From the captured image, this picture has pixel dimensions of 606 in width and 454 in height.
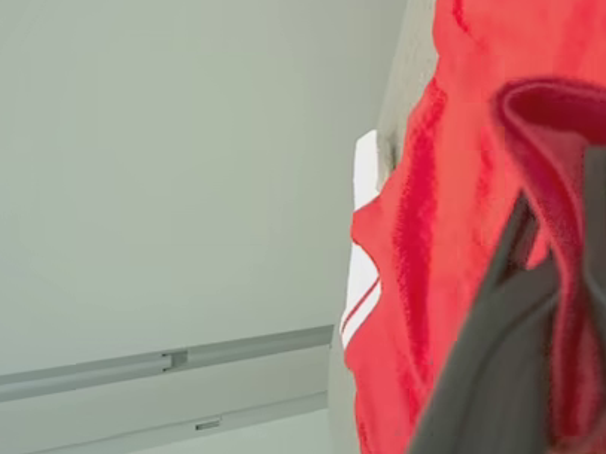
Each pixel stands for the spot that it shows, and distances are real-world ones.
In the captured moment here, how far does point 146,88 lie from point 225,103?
7.9cm

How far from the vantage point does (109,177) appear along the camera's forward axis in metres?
0.918

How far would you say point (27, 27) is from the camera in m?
0.736

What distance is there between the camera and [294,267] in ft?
3.722

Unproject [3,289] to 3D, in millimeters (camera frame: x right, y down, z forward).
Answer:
(-341, 68, 1053)

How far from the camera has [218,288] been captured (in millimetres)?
1141

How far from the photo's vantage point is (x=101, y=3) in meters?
0.722

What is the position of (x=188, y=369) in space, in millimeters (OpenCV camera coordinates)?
(-159, 212, 1277)

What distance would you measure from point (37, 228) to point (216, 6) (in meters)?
0.366

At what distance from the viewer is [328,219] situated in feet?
3.452

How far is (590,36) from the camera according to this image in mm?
172

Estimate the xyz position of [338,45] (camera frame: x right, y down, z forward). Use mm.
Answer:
(34, -192, 796)

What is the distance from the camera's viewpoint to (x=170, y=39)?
0.765m

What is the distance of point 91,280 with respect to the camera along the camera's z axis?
3.509 ft
